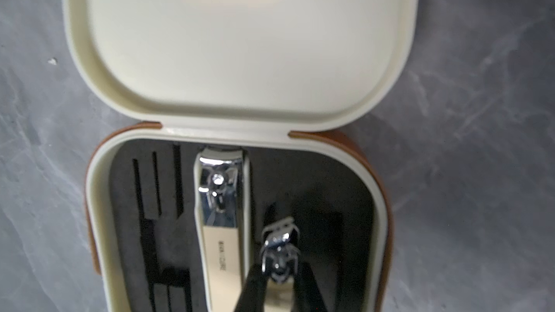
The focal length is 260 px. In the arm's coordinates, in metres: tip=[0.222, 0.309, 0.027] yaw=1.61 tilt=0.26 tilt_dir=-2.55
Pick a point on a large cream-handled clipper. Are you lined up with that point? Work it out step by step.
Large cream-handled clipper: pixel (220, 225)
Where the gripper would land: (267, 280)
Gap right in the picture ≈ -0.017 m
Gap up in the picture ≈ 0.019 m
Picture right, in the arm's axes = (cos(yaw), sin(yaw)) = (cos(1.61), sin(1.61)) = (-0.039, 0.999)
Picture up, in the arm's axes = (-sin(yaw), cos(yaw)) = (-0.999, -0.039)
Move = gap right × picture right + gap up × picture up = -0.017 × (-0.039, 0.999) + 0.019 × (-0.999, -0.039) = (-0.018, -0.018) m
New position = tip + move = (0.222, 0.309) + (-0.018, -0.018) = (0.204, 0.291) m
Length of the move = √((-0.018)² + (-0.018)²) = 0.025 m
Lined up (within 0.02 m)? 0.025 ≥ 0.02, so no
